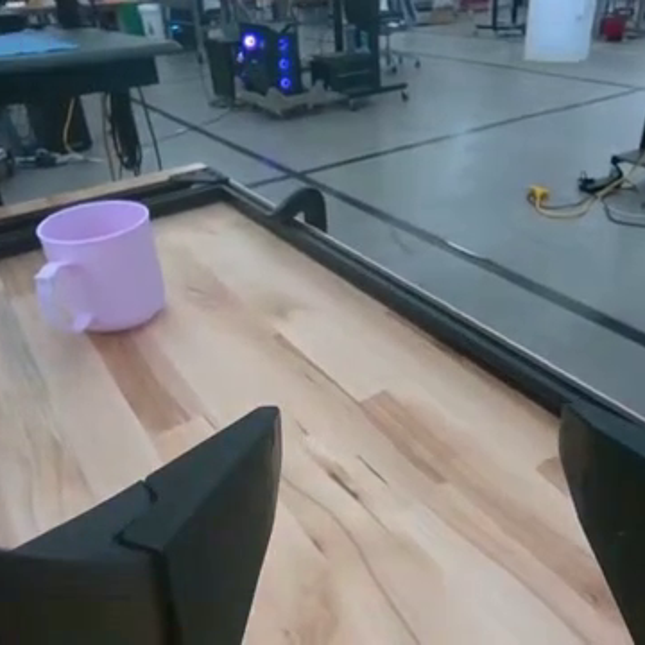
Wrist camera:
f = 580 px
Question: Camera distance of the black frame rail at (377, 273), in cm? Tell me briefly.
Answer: Estimated at 55 cm.

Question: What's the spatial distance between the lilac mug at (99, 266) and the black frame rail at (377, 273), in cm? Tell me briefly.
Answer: Estimated: 24 cm.

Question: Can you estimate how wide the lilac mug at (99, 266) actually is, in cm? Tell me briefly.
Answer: Probably around 10 cm.

